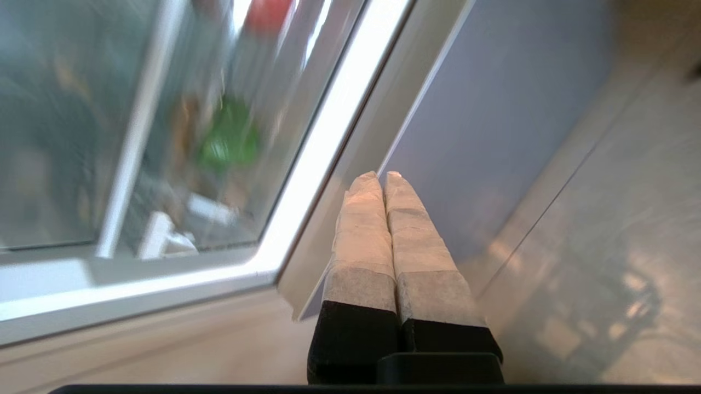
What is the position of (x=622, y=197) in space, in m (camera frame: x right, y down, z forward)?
(0.704, 0.007, 0.895)

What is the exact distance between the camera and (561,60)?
2.425 ft

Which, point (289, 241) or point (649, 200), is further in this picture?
point (649, 200)

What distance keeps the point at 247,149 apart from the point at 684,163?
1.00 metres

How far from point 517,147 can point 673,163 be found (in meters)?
0.41

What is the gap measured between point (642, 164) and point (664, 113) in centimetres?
13.1

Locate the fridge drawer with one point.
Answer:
(136, 180)

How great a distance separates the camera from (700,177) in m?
0.81

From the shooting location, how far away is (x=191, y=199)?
1.285 ft

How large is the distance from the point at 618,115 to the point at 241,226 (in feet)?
3.24

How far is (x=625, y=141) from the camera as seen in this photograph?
901mm

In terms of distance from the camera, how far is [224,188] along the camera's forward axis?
41.2 centimetres

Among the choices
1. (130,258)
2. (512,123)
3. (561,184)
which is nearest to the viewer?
(130,258)

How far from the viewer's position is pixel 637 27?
0.91 meters

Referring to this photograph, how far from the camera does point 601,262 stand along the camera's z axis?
3.023 ft

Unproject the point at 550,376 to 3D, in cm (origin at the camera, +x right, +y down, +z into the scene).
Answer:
(58.8, 52.2, 101.2)

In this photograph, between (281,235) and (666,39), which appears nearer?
(281,235)

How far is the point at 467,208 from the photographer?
764 millimetres
